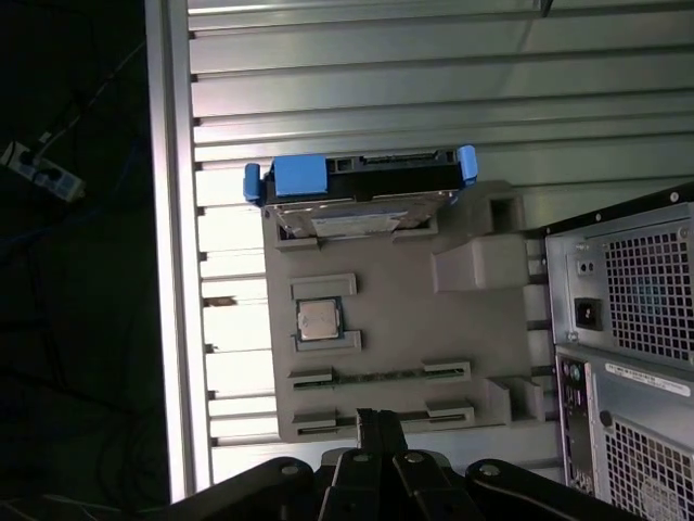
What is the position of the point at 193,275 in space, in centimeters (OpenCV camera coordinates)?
(-13.3, 0.8, 37.1)

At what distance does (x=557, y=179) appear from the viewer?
381 mm

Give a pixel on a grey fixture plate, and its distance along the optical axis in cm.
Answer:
(380, 359), 36.2 cm

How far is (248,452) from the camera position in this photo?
0.365m

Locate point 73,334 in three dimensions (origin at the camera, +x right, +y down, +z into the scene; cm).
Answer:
(-75.3, 18.9, 116.7)

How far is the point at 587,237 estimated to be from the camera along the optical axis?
330 millimetres

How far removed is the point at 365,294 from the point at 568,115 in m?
0.245

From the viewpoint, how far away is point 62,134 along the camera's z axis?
1.200 meters

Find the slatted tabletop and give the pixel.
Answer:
(434,88)

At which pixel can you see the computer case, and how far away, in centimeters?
(624, 327), 29.3 centimeters

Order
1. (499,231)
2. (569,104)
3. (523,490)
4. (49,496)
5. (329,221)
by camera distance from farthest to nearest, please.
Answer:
1. (49,496)
2. (569,104)
3. (499,231)
4. (329,221)
5. (523,490)

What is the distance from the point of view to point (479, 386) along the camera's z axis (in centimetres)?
36.3

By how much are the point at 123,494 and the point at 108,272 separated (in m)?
0.611

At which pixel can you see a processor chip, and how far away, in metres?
(317,319), 0.355 metres

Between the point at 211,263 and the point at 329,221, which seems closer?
the point at 329,221

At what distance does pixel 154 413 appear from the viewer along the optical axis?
1.170 metres

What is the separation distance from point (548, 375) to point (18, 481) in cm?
142.1

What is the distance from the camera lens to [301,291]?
35.7 centimetres

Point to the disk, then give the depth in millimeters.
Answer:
(360,200), 220 millimeters

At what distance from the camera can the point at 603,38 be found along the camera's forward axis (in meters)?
0.387

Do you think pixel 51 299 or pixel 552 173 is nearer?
pixel 552 173

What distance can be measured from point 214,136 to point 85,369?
1069 mm
